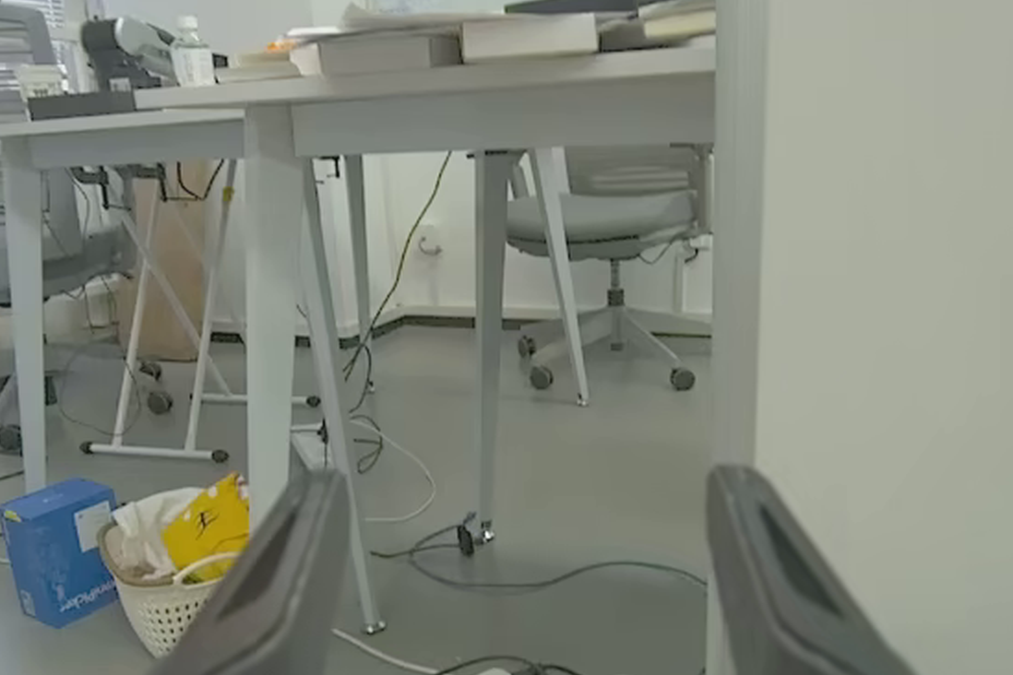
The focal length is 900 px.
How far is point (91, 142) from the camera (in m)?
1.191
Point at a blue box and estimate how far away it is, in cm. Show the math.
Location: (54, 519)
Endpoints: (49, 486), (84, 614)
Size in the image = sqrt((84 - 49)^2 + (614 - 486)^2) = 133 px
True size: about 21.7 cm
Distance from the camera = focal length * true size / size in the image = 900 * 21.7 / 133 = 146.8 cm
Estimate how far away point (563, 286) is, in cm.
250.4
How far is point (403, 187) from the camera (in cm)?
309.7
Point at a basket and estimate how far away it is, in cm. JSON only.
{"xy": [161, 602], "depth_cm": 126.3}
